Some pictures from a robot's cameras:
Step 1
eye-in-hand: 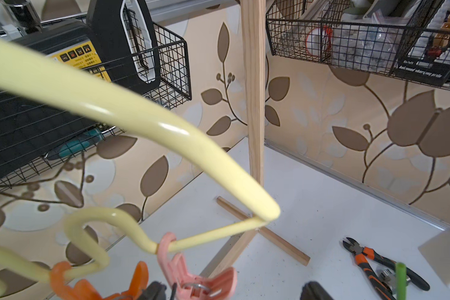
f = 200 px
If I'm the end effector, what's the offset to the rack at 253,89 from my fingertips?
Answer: 2.4 centimetres right, 6.3 centimetres up and 22.4 centimetres forward
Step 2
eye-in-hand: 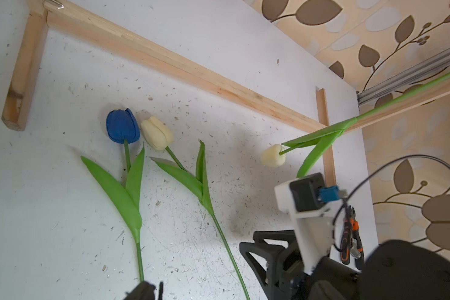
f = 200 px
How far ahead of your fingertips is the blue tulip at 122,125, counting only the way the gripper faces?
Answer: 20.0 centimetres
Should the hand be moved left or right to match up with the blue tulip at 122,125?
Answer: left
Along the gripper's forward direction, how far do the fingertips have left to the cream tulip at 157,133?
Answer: 22.3 centimetres
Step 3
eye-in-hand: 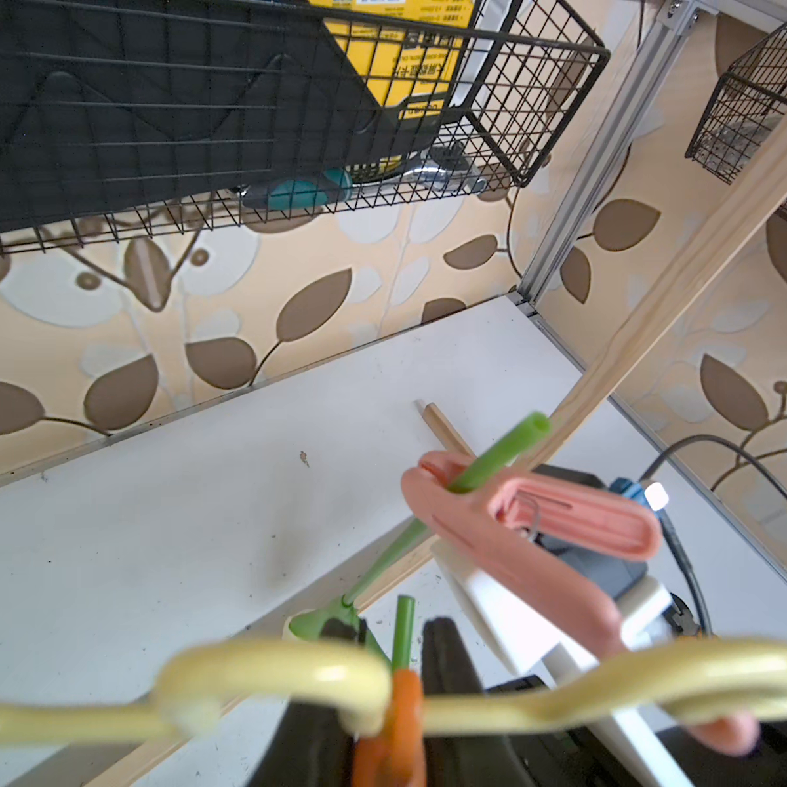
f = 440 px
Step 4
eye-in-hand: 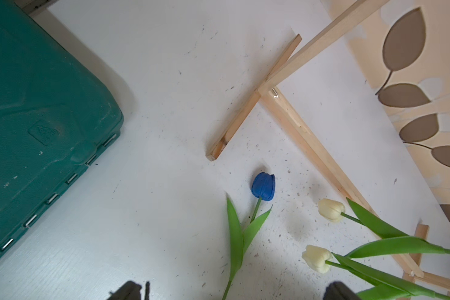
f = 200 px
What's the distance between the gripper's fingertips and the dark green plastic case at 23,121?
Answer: 22.3 centimetres
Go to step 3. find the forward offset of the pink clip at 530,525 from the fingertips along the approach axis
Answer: 3.2 centimetres
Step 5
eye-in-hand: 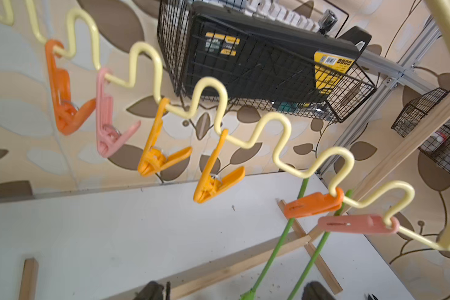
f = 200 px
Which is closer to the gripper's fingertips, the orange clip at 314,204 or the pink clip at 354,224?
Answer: the orange clip
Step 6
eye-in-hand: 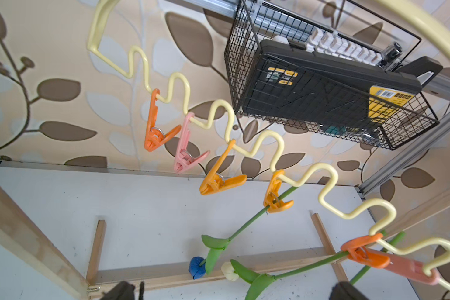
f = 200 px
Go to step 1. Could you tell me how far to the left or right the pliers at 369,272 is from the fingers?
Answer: 27.5 centimetres right
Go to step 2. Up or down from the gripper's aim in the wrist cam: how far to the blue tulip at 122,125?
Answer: 2.4 centimetres up
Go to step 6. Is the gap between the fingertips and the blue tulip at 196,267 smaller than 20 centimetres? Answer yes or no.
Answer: no
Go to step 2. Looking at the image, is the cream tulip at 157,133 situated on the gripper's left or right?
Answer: left
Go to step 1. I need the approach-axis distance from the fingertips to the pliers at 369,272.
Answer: 22.6 centimetres
